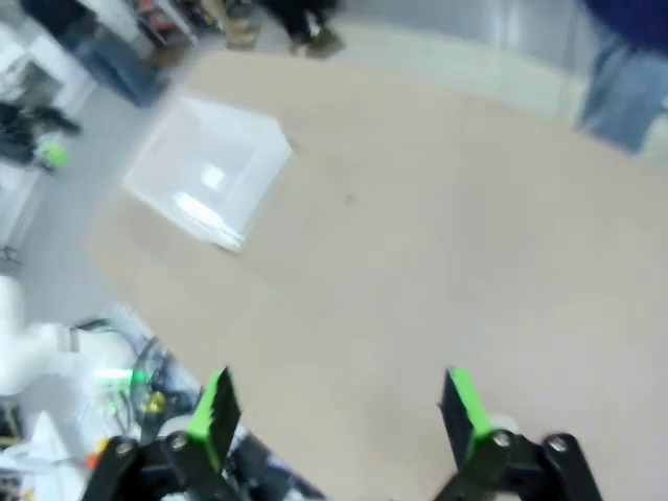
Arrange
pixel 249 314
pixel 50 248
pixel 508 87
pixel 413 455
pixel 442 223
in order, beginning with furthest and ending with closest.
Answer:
pixel 50 248 > pixel 508 87 > pixel 249 314 > pixel 442 223 > pixel 413 455

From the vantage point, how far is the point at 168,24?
8.015 feet

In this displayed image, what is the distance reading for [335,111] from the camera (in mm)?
613

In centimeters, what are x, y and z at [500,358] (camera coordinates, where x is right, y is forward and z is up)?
(19.2, 39.7, -12.3)

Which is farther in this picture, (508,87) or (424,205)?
(508,87)

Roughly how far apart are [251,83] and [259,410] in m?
0.622

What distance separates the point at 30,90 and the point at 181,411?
354.1 centimetres

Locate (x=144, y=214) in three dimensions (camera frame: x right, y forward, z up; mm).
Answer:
(-392, 720, 76)

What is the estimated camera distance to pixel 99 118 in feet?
9.202

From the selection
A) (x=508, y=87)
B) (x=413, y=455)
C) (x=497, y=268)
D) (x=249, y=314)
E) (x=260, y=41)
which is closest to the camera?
(x=413, y=455)

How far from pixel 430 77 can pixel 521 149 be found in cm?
135.2

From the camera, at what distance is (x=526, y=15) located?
1571mm

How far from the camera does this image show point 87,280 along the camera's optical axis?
6.932 feet

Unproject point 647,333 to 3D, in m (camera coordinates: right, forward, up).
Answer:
(0.372, 0.331, -0.094)

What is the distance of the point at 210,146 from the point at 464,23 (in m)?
1.686

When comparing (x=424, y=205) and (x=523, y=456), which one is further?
(x=424, y=205)

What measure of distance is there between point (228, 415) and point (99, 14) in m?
4.087

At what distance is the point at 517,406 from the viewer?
1.212ft

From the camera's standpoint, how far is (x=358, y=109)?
0.597 metres

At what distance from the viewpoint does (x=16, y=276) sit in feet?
8.788

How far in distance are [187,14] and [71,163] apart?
5.390ft

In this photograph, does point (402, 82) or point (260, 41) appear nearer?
point (402, 82)

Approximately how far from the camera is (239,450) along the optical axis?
608 mm
